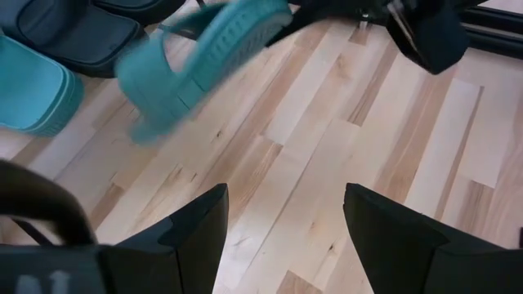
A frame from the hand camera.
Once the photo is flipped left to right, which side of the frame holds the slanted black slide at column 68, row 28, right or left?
right
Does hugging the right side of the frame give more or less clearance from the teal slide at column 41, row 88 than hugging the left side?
more
